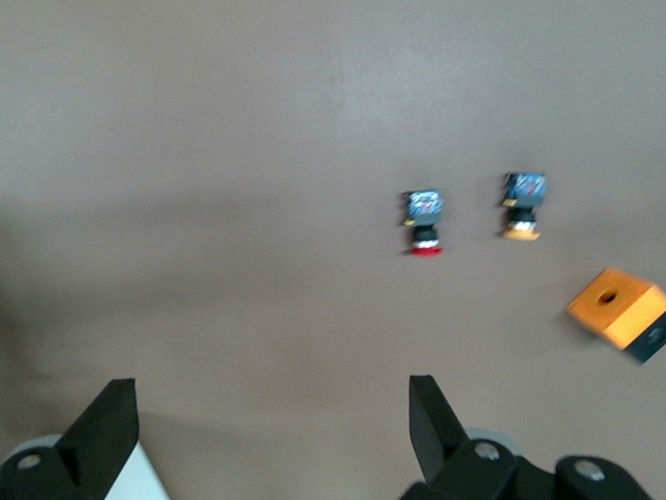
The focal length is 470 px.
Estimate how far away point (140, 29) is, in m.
0.516
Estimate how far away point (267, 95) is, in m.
0.534
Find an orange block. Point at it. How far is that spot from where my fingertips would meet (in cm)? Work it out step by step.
Where the fingertips would meet: pixel (272, 385), depth: about 16.4 cm
Orange block: pixel (618, 306), depth: about 52.8 cm
Forward = object depth - fingertip depth = 52.8 - 16.4 = 36.4 cm
Right of the fingertips: about 37.3 cm
Down from the fingertips: about 4.3 cm
Straight-line distance = sqrt(forward^2 + right^2 + down^2) = sqrt(36.4^2 + 37.3^2 + 4.3^2) = 52.3 cm
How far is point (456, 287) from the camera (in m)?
0.581
